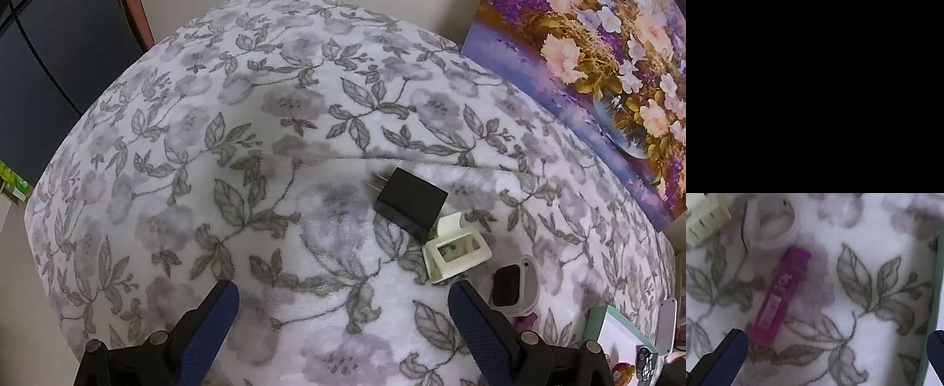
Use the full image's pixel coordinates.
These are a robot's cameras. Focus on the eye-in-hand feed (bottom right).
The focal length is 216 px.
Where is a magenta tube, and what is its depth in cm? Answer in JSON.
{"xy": [781, 299], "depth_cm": 15.5}
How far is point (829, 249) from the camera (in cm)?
17.9
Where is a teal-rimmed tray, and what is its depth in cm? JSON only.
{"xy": [941, 266], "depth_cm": 14.6}
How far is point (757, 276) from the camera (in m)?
0.17
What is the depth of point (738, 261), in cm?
17.7
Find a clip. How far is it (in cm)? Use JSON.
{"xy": [703, 221], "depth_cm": 16.7}
